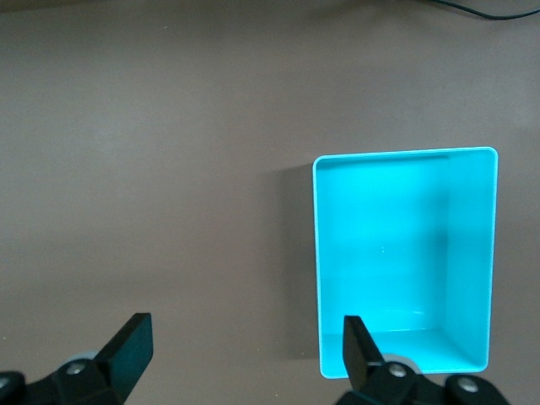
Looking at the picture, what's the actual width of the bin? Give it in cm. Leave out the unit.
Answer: 25.2
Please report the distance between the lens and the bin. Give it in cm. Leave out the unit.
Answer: 54.2
